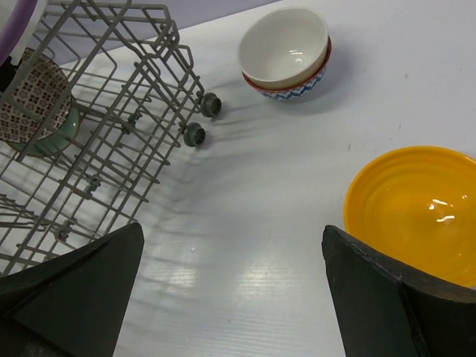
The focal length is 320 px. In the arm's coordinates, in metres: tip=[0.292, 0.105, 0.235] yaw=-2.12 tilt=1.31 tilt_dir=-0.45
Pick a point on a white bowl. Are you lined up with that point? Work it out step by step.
White bowl: pixel (282, 49)
Where the gripper would land, going straight down: (313, 290)
Error right in the image ≈ -0.009 m
Error up in the image ≈ 0.318 m
Image right, in the arm's axes = (cos(yaw), sin(yaw)) = (cos(-2.12), sin(-2.12)) = (-0.522, -0.853)
Image up, in the arm's axes = (-sin(yaw), cos(yaw)) = (0.853, -0.522)
Move = error right * image right + error up * image up = -0.009 * (-0.522, -0.853) + 0.318 * (0.853, -0.522) = (0.276, -0.158) m
Target = tip + move = (0.292, 0.105) + (0.276, -0.158) = (0.568, -0.053) m
Distance to move = sqrt(0.276^2 + (-0.158)^2) = 0.318 m
Lined up (within 0.02 m)? 0.318 >= 0.02, so no
